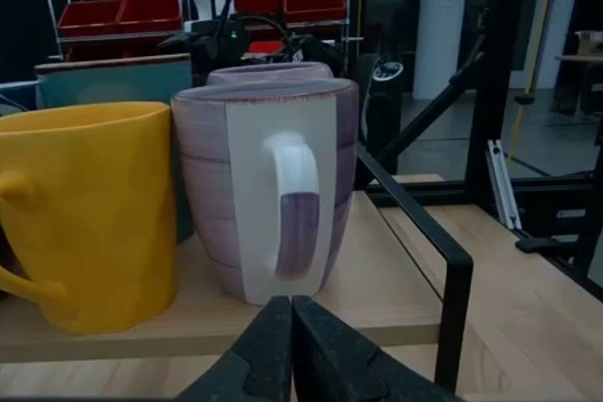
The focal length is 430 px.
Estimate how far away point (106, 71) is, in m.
0.234
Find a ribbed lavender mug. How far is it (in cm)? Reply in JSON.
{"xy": [264, 131], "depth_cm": 18.2}
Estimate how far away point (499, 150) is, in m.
0.739
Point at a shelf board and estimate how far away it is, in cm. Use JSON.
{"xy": [378, 293], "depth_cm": 23.2}
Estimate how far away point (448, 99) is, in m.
0.724
